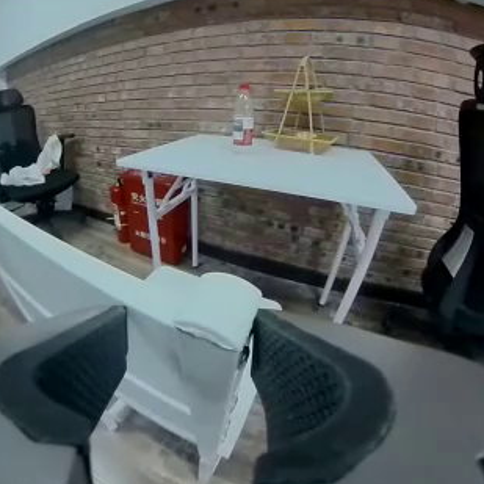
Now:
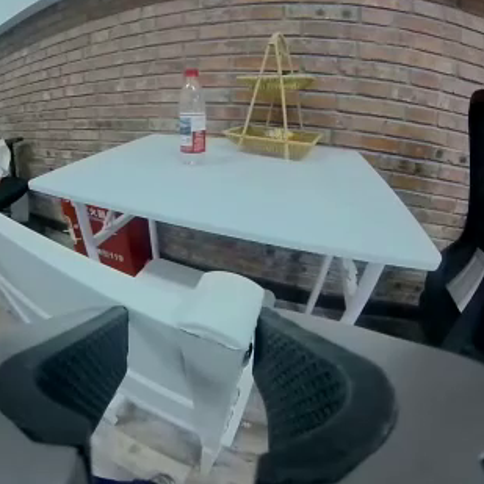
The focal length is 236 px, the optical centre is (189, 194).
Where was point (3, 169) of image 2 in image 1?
[54, 162]
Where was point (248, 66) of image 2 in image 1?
[281, 81]
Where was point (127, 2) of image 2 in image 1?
[180, 23]
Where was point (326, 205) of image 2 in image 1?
[339, 179]
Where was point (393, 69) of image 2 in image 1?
[398, 85]
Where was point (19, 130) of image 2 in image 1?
[70, 128]
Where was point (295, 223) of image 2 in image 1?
[319, 185]
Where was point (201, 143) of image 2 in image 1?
[249, 138]
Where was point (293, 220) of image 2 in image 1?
[317, 184]
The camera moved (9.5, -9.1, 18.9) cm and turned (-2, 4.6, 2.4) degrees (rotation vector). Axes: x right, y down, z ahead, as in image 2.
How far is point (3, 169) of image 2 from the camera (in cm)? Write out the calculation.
Match in image 1: (54, 162)
Lens distortion: too large to triangulate
Depth by eye ≈ 139.5 cm
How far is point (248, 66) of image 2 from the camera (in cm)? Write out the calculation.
Match in image 1: (281, 81)
Lens distortion: too large to triangulate
Depth by eye ≈ 75.2 cm
